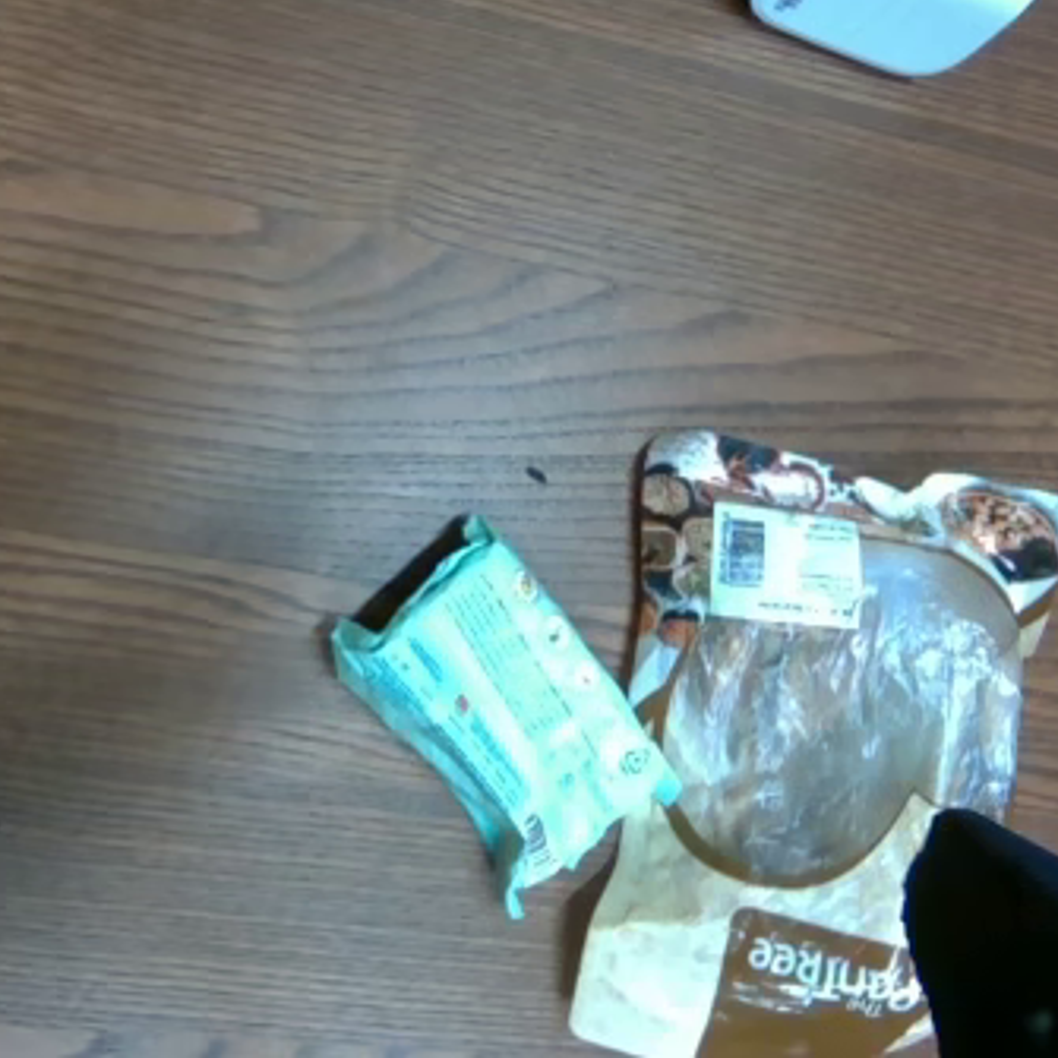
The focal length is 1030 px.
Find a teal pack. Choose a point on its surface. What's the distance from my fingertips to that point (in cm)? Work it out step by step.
Where the fingertips would meet: at (406, 856), depth ≈ 9.5 cm
Teal pack: at (484, 680), depth ≈ 33.9 cm
Ahead = object depth - fingertip depth = 33.9 - 9.5 = 24.4 cm
Right of the fingertips ≈ 2.3 cm
Down from the fingertips ≈ 2.8 cm
Total distance = √(ahead² + right² + down²) = √(24.4² + 2.3² + 2.8²) = 24.7 cm
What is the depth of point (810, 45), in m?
0.398
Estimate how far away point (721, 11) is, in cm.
39.1
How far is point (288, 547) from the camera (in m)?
0.356
